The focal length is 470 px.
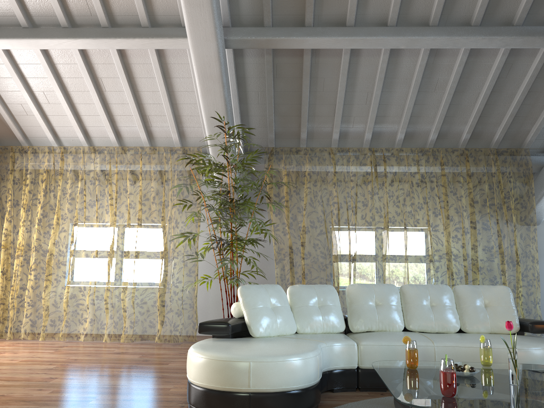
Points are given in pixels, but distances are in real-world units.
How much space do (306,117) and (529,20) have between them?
2.60m

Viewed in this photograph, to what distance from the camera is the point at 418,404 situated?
2035 millimetres

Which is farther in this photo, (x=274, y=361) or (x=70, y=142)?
(x=70, y=142)

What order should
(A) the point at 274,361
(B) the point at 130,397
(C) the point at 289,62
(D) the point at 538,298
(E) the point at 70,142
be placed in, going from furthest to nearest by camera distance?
(D) the point at 538,298 → (E) the point at 70,142 → (C) the point at 289,62 → (B) the point at 130,397 → (A) the point at 274,361

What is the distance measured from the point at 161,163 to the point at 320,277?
5.74 meters

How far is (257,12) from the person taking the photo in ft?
15.9

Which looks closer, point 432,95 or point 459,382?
point 459,382

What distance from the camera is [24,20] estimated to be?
4919 millimetres

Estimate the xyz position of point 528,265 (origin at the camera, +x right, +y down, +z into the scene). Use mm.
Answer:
(6000, 1446, 11005)

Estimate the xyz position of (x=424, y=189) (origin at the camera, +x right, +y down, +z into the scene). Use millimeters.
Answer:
(3788, -364, 11726)

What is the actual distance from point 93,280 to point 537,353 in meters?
12.7

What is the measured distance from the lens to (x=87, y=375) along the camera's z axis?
4.00 meters

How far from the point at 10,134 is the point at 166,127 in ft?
7.14

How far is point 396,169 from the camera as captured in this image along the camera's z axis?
11.7 m

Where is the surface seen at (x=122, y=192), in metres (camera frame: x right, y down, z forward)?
(-4.44, -0.34, 13.97)

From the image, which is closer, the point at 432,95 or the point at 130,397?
the point at 130,397

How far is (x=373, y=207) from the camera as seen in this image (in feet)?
34.7

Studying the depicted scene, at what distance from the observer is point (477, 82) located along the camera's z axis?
551cm

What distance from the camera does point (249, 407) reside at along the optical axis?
277cm

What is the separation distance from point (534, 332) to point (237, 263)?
9.06 feet

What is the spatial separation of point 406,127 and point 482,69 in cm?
110

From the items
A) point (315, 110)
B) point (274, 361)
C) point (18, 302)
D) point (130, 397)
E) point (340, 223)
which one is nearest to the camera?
point (274, 361)

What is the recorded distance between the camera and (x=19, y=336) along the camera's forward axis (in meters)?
13.7
